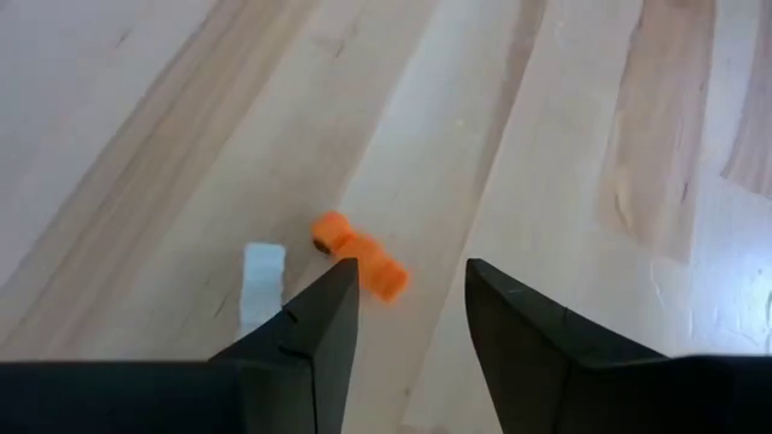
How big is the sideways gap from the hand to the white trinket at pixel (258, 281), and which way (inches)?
left by 1.7 inches

